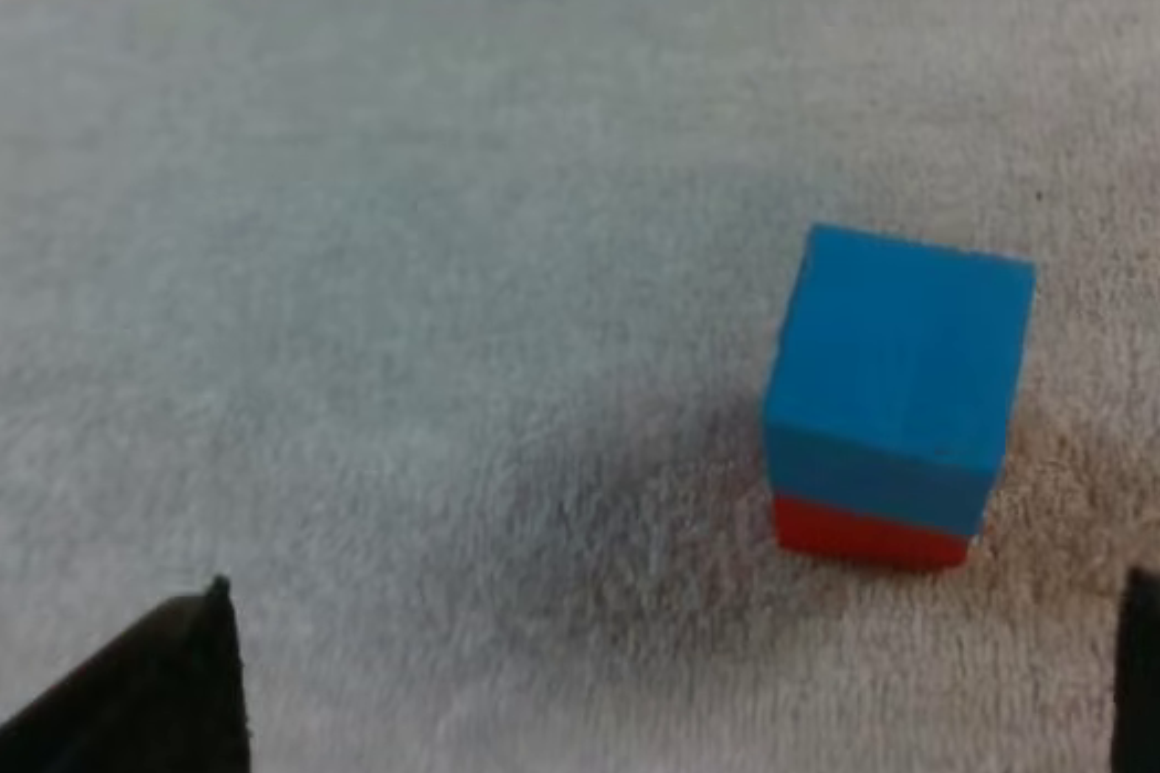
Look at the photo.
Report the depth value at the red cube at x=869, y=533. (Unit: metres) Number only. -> 0.270
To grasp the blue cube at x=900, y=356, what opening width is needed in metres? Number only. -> 0.039
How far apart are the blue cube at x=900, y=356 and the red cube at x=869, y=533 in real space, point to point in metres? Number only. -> 0.054
